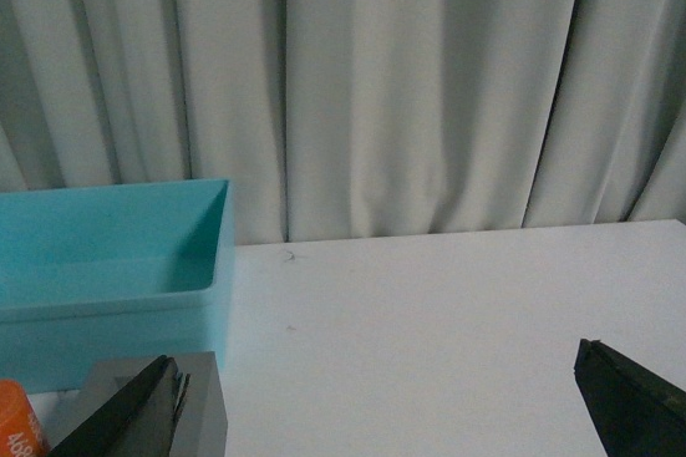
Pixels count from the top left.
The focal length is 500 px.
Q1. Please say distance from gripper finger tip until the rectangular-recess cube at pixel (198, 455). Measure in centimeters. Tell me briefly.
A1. About 23.5cm from the rectangular-recess cube at pixel (198, 455).

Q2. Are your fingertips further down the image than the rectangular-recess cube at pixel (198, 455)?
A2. No.

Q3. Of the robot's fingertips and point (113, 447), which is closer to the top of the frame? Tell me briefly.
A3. The robot's fingertips are nearer the top of the frame than point (113, 447).

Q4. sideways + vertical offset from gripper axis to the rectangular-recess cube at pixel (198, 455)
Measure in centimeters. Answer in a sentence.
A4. The gripper should go 7.9cm to the left and 18.7cm down.

